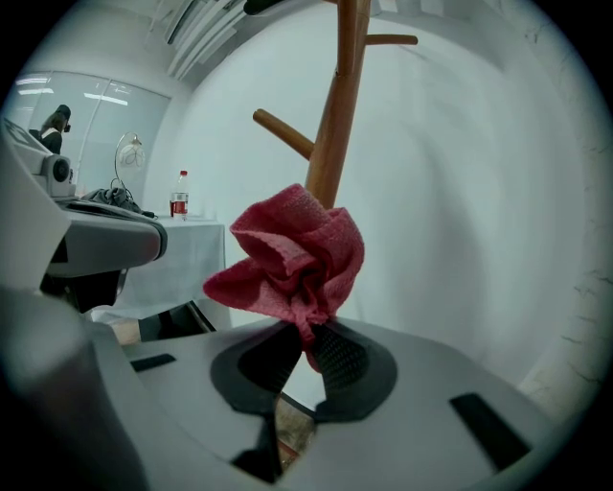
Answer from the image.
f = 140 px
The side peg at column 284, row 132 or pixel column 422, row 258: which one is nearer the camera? The side peg at column 284, row 132 is in front.
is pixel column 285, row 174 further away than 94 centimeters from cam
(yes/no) No
